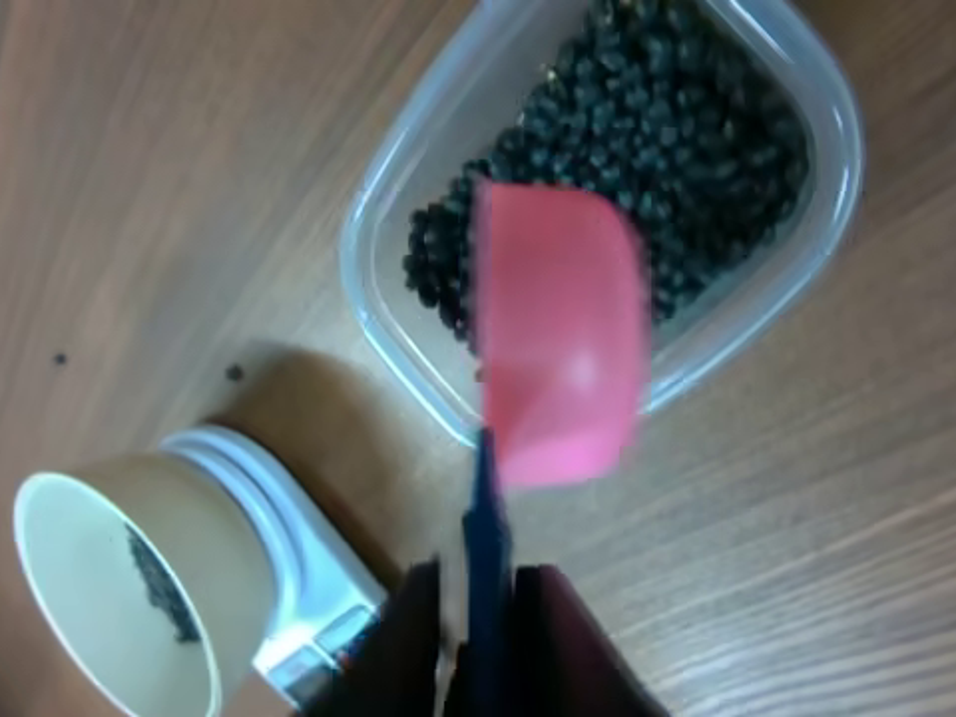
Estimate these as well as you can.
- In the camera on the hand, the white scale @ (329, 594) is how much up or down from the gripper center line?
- Target offset 21.7 centimetres down.
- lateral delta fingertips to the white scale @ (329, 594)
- It comes to 9.5 centimetres left.
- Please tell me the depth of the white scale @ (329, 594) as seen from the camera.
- Estimated at 38.5 centimetres.
